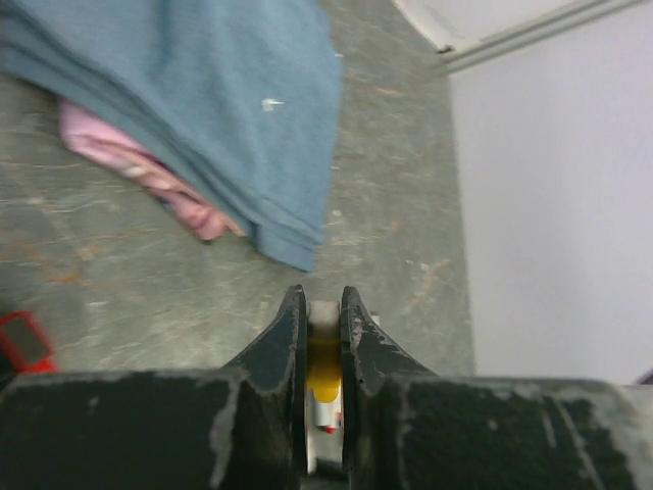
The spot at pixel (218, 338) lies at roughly 26.1 cm from the camera.
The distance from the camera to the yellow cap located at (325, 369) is 11.1 cm.
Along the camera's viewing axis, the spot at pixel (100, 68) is 17.7 cm out.
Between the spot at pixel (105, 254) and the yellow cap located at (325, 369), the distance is 15.7 cm.
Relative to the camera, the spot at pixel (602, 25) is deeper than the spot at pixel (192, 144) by 42.0 cm.
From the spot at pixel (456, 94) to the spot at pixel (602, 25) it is 24.4 cm.
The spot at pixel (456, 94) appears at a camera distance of 76.8 cm.
